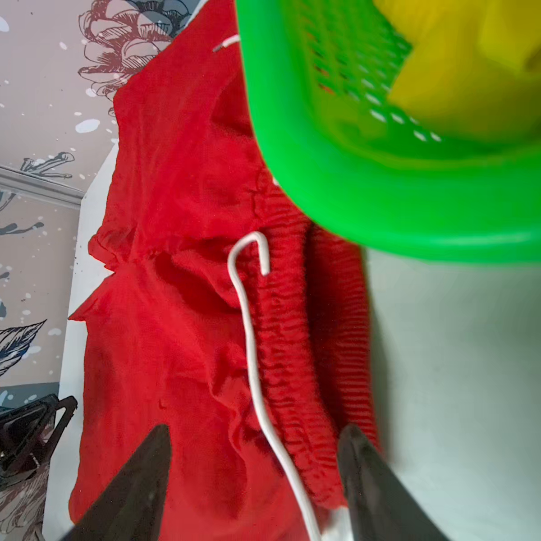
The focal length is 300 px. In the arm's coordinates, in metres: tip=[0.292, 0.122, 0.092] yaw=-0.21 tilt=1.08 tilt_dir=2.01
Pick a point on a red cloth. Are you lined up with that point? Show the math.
Red cloth: pixel (167, 297)
Spot straight below the gripper: (367, 417)
Error right in the image: about -0.142 m
Error up in the image: about 0.071 m
Image right, in the arm's axes = (cos(yaw), sin(yaw)) = (cos(-0.21), sin(-0.21)) = (0.978, -0.208)
Image up, in the arm's axes = (-sin(yaw), cos(yaw)) = (0.208, 0.978)
Move = error right * image right + error up * image up = -0.142 * (0.978, -0.208) + 0.071 * (0.208, 0.978) = (-0.124, 0.099) m
Target = tip + move = (0.292, 0.122) + (-0.124, 0.099) = (0.168, 0.221) m
Distance to move = sqrt((-0.124)^2 + 0.099^2) = 0.159 m
Lined up (within 0.02 m)? 0.159 >= 0.02, so no
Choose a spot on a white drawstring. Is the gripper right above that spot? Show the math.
White drawstring: pixel (254, 237)
Spot straight below the gripper: (367, 417)
Error right in the image: about -0.056 m
Error up in the image: about 0.095 m
Image right, in the arm's axes = (cos(yaw), sin(yaw)) = (cos(-0.21), sin(-0.21)) = (0.978, -0.208)
Image up, in the arm's axes = (-sin(yaw), cos(yaw)) = (0.208, 0.978)
Move = error right * image right + error up * image up = -0.056 * (0.978, -0.208) + 0.095 * (0.208, 0.978) = (-0.035, 0.105) m
Target = tip + move = (0.292, 0.122) + (-0.035, 0.105) = (0.257, 0.227) m
Distance to move = sqrt((-0.035)^2 + 0.105^2) = 0.111 m
Lined up (within 0.02 m)? 0.111 >= 0.02, so no
